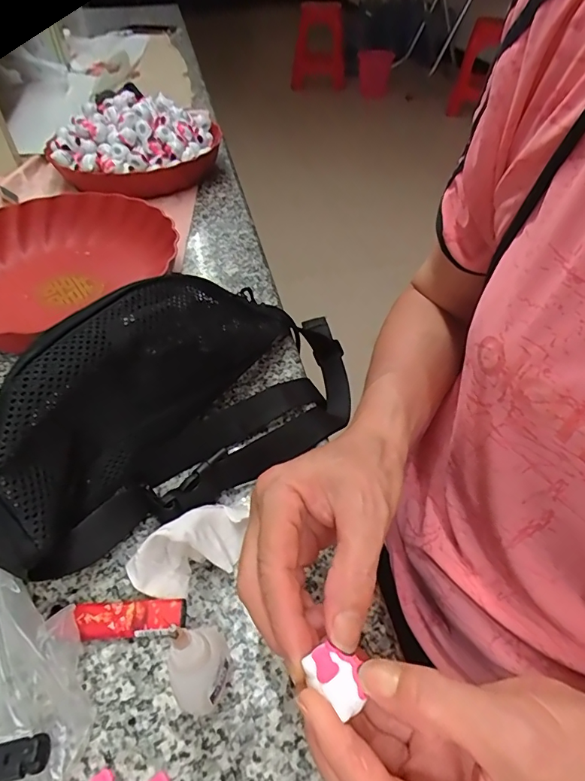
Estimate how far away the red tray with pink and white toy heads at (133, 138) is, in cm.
64.6
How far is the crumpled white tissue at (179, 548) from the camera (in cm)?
27.6
